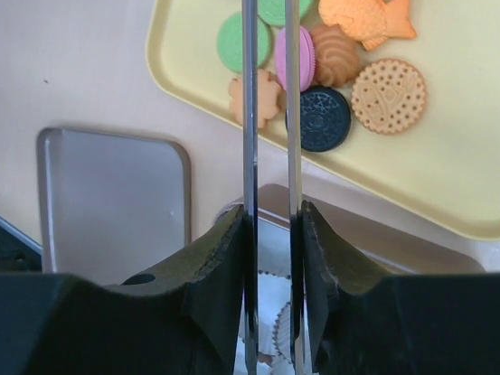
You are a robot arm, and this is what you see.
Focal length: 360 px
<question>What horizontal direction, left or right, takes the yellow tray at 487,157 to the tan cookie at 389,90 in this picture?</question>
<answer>Left.</answer>
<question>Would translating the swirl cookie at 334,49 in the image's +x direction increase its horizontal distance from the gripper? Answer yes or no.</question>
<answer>Yes.</answer>
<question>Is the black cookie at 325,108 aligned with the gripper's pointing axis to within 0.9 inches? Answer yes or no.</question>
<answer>No.</answer>
